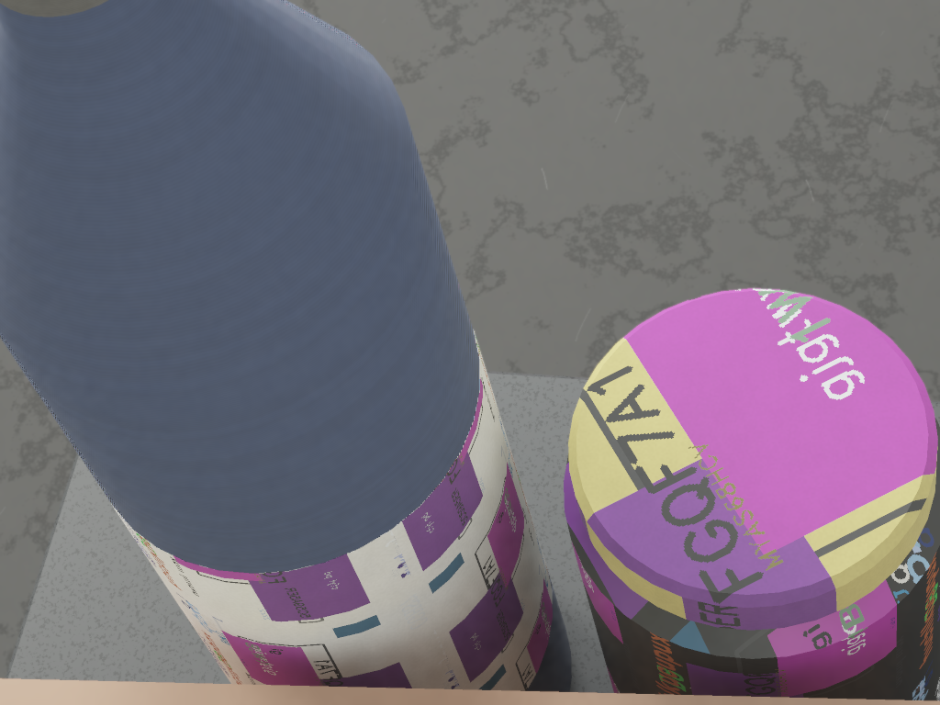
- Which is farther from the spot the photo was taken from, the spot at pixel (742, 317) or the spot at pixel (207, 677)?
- The spot at pixel (207, 677).
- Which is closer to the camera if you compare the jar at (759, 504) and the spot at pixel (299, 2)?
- The jar at (759, 504).
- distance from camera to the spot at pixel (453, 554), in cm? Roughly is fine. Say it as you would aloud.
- Forty-five centimetres.
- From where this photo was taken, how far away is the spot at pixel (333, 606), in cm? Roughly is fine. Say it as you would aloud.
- Forty-four centimetres.
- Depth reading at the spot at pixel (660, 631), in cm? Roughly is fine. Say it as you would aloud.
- Forty-four centimetres.
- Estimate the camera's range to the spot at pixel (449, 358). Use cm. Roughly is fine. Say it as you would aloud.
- Forty-one centimetres.
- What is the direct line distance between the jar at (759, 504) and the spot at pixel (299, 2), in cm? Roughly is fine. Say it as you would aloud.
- One hundred twenty-four centimetres.
